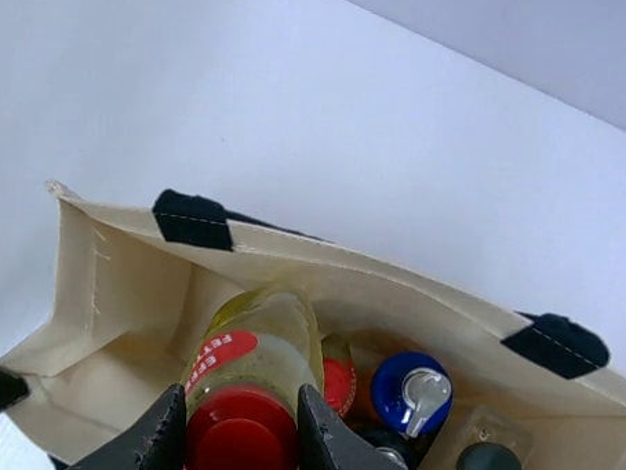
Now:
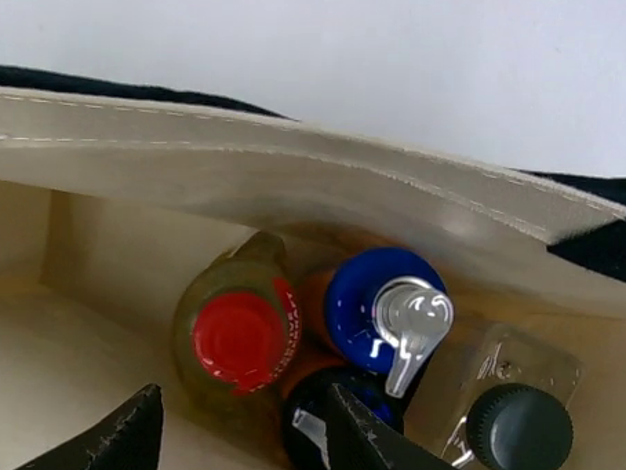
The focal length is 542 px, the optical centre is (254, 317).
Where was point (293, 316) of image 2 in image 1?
[353, 382]
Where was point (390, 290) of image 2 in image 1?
[414, 375]
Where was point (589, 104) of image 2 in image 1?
[569, 281]
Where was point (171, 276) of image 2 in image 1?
hidden
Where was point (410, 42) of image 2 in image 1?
[442, 225]
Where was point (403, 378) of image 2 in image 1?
[417, 425]
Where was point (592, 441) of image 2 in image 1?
out of view
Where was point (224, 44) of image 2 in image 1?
[315, 213]
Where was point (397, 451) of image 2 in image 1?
on the gripper
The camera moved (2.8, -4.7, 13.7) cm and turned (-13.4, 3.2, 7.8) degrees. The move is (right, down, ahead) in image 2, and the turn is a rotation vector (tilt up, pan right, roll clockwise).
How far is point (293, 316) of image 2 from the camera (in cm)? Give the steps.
Same point in image 1: (353, 382)
Lens distortion: small
Corrected for the turn = (353, 382) rotated by (13.4, -3.2, -7.8) degrees = (321, 243)
Parallax in y = 243 - 316 = -73 px
Pixels from centre = 243 - 317 = -74 px
Depth = (focal length × move down - pixels from centre × move ahead) / parallax = (542 × (-4.7) - (-74) × 13.7) / (-73) = (-2547.4 - (-1013.8)) / (-73) = -1533.6 / (-73) = 21.0 cm
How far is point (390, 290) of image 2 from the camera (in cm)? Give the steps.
Same point in image 1: (414, 375)
Lens distortion: small
Corrected for the turn = (414, 375) rotated by (13.4, -3.2, -7.8) degrees = (380, 228)
Parallax in y = 228 - 290 = -62 px
Pixels from centre = 228 - 317 = -89 px
Depth = (focal length × move down - pixels from centre × move ahead) / parallax = (542 × (-4.7) - (-89) × 13.7) / (-62) = (-2547.4 - (-1219.3)) / (-62) = -1328.1 / (-62) = 21.4 cm
